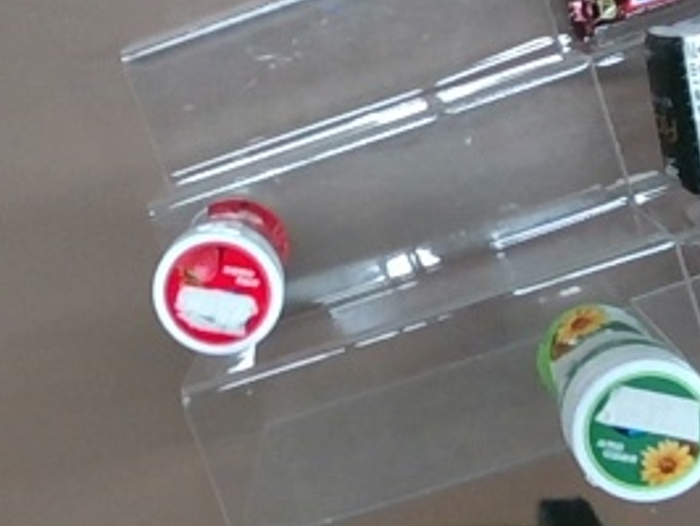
Query: Could you estimate how far the spot at (411, 124) is from the camera?
Result: approx. 56.7 cm
Query: Taking depth into account, what's the distance between the spot at (259, 32) and the spot at (288, 348)?
Result: approx. 17.0 cm
Query: Do you think the spot at (675, 272) or the spot at (288, 348) is closer to the camera?
Result: the spot at (675, 272)
Query: How far from the camera would you say the spot at (259, 32) is?
Result: approx. 55.7 cm
Query: Give me the depth of the spot at (643, 411).
Result: approx. 35.6 cm
